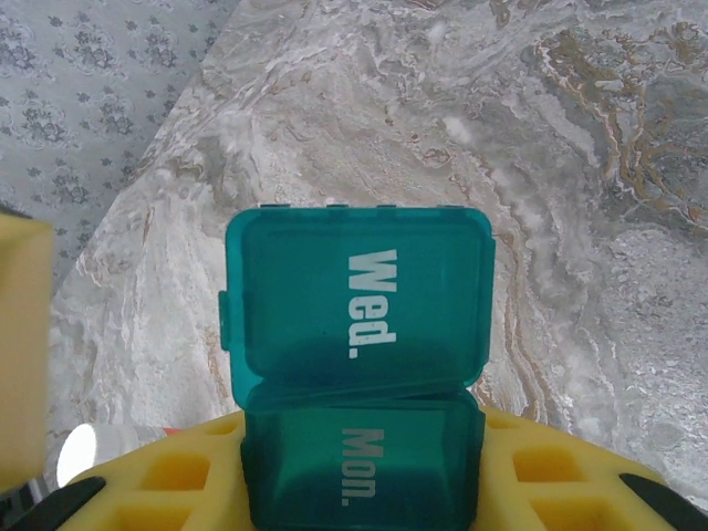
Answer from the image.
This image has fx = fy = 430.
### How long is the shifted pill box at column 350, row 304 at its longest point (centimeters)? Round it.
4

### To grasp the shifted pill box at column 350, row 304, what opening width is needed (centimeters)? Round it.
3

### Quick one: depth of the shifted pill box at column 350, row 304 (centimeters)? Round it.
7

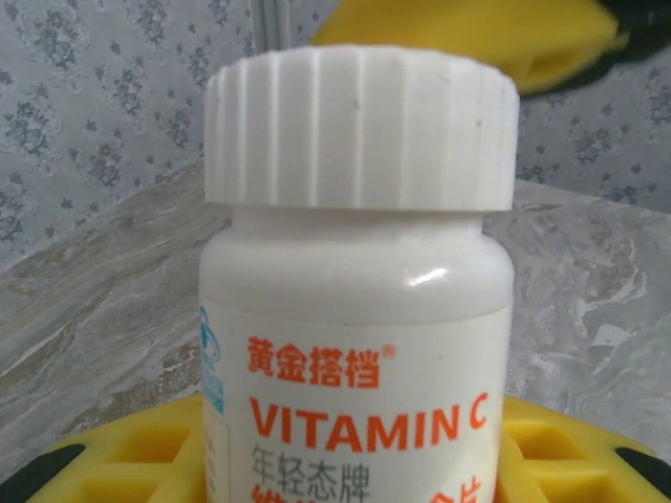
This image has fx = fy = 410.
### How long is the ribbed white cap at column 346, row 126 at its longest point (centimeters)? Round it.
4

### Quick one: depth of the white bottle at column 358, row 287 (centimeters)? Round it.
4

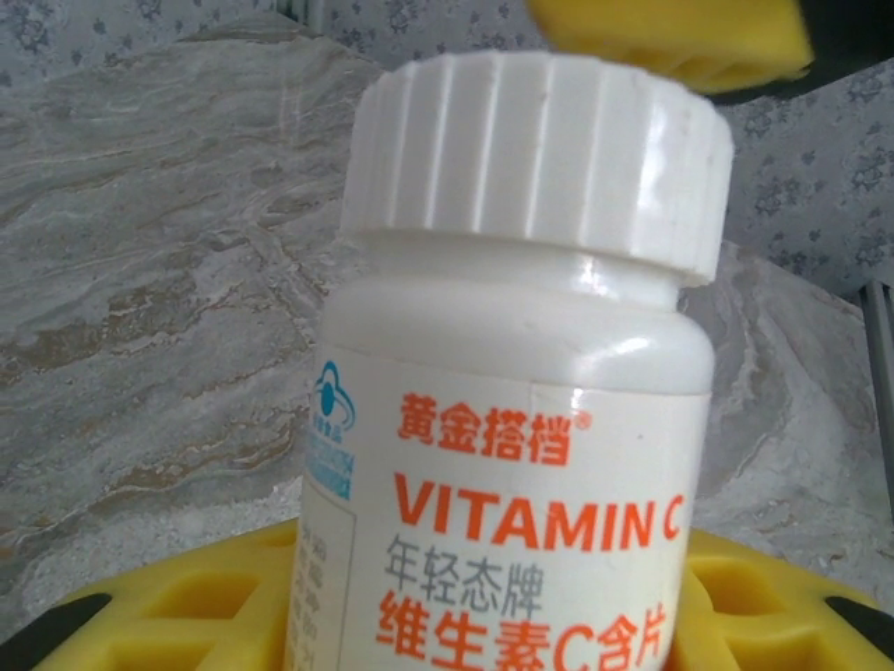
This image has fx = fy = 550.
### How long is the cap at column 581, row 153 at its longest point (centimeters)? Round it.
4

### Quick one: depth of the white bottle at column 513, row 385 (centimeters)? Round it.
4

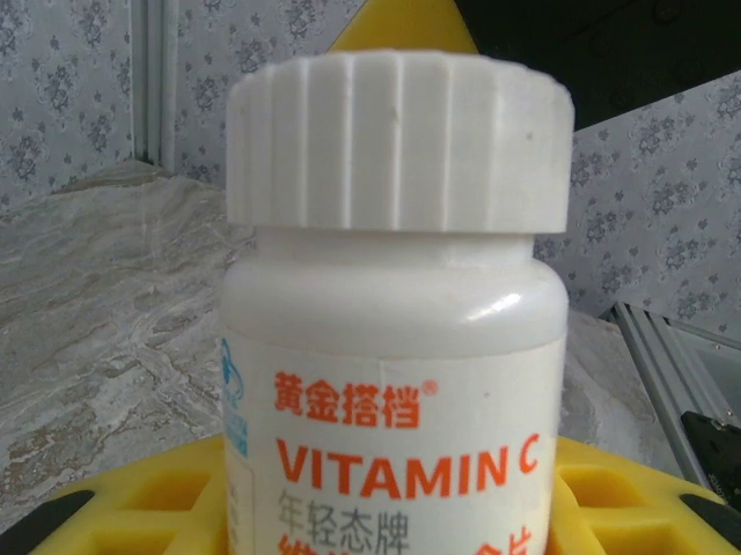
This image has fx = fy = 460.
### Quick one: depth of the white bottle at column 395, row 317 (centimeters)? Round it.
4

